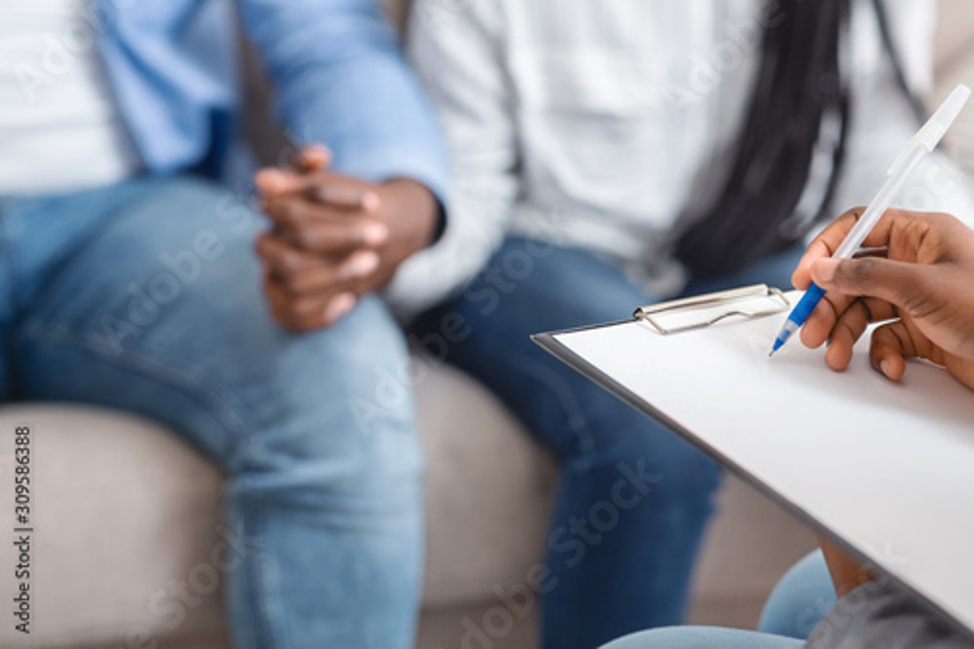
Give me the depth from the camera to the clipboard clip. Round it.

111 centimetres

